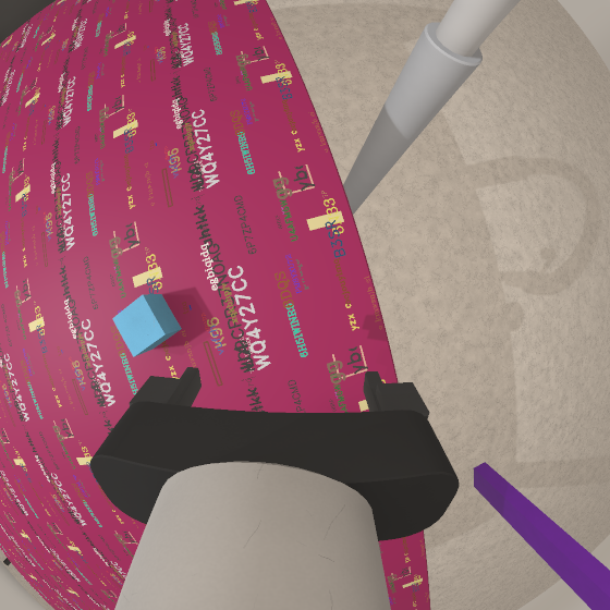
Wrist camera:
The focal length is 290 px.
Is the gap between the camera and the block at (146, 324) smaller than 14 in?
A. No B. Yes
B
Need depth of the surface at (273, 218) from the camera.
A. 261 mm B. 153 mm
A
